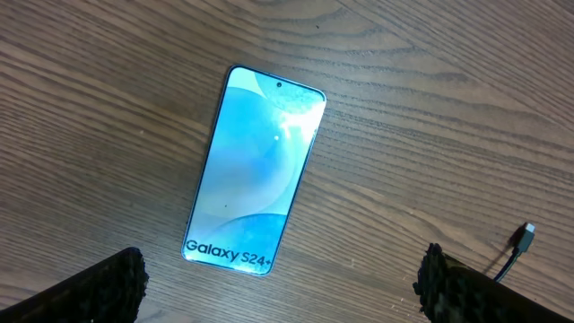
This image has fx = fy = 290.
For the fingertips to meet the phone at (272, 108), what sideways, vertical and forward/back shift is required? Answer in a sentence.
You'd move 11 mm to the left, 13 mm up and 141 mm forward.
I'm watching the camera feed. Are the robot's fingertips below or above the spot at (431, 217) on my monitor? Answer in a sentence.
The robot's fingertips appear below the spot at (431, 217) in the photo.
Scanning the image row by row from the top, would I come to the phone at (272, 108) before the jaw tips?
Yes.
